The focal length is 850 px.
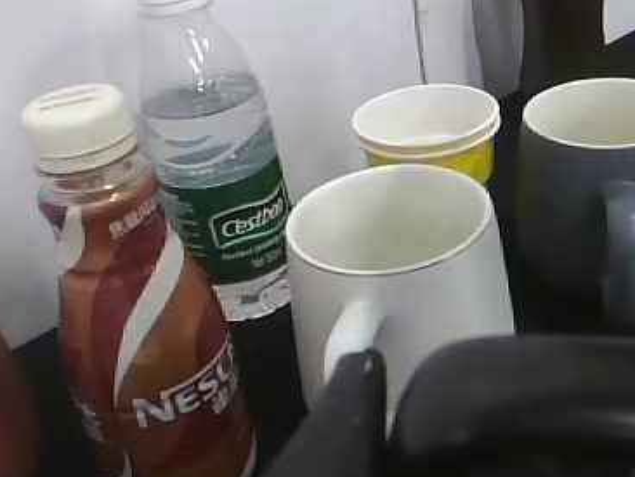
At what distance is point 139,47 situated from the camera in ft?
1.235

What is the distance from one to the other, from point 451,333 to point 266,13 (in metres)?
0.233

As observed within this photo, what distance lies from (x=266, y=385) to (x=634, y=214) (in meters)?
0.166

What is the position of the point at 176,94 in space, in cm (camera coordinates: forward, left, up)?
(36.7, 6.0, 6.2)

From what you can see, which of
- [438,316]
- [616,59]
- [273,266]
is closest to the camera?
[438,316]

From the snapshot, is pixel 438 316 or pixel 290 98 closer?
pixel 438 316

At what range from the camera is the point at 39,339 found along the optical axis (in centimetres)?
42.8

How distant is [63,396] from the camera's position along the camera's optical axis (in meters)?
0.385

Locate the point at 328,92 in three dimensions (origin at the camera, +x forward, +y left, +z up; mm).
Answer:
(501, -7, 86)

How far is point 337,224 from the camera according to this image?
34.2 cm

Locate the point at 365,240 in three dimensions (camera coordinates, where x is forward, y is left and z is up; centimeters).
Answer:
(34.7, -1.9, -0.1)

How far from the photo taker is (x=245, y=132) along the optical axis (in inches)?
14.84

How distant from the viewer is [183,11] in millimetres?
358

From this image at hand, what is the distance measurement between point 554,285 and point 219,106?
0.170m

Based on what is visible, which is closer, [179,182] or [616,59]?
[179,182]

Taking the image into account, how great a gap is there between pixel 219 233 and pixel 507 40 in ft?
0.974

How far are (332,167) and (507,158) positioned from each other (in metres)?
0.106

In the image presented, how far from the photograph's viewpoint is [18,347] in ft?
1.390

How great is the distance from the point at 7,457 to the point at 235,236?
12.6cm

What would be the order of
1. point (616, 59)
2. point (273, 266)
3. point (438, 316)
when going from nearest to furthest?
point (438, 316), point (273, 266), point (616, 59)

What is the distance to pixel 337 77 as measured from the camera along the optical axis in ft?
1.643

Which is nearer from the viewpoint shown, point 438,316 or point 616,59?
point 438,316

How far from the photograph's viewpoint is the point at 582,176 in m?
0.345
